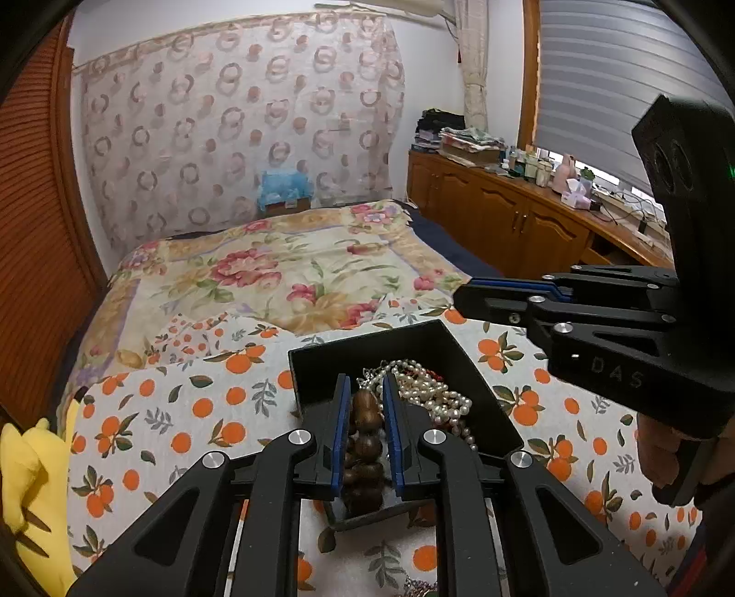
the floral quilt at (x=285, y=271) depth from viewpoint:
91.9 centimeters
black open box in frame:
yes
cloth position in the image:
(x=184, y=413)
